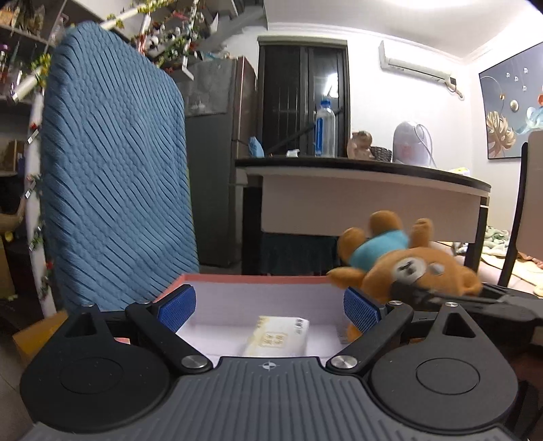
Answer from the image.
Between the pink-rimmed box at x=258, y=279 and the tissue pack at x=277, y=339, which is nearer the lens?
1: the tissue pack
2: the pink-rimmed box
1: the tissue pack
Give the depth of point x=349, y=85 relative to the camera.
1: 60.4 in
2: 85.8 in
2: 85.8 in
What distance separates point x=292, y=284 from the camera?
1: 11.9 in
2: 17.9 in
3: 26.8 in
2: 17.9 in
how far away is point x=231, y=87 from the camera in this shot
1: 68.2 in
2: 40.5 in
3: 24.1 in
1: 68.2 in
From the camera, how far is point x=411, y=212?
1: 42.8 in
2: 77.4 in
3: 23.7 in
3: 23.7 in
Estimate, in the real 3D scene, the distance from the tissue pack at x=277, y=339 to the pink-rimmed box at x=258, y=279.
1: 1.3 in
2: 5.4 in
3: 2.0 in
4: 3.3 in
2: 5.4 in
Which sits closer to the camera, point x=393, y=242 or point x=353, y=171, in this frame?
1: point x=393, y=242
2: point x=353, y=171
1: point x=393, y=242
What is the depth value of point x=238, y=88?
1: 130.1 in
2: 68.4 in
2: 68.4 in
